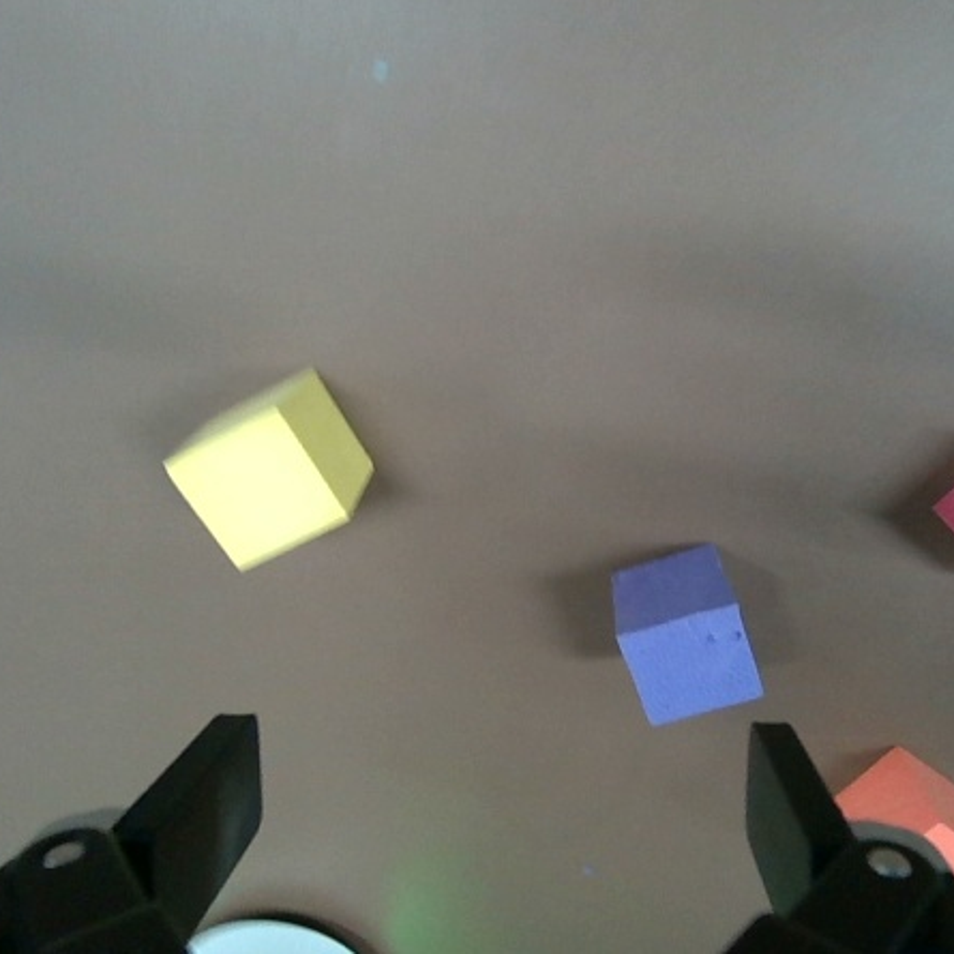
Say the depth of the yellow block at <277, 472>.
~14.8in.

what correction lines the end effector up with the yellow block at <277, 472>? horizontal and vertical
Left: 4.6in, then up: 1.3in.

Relative to the gripper's current aim, how far over and up or down is the orange block at <905, 794>?
Right: 8.5in, then down: 6.7in.

Is the purple block at <676, 612> right of the gripper or left of it?
Right.

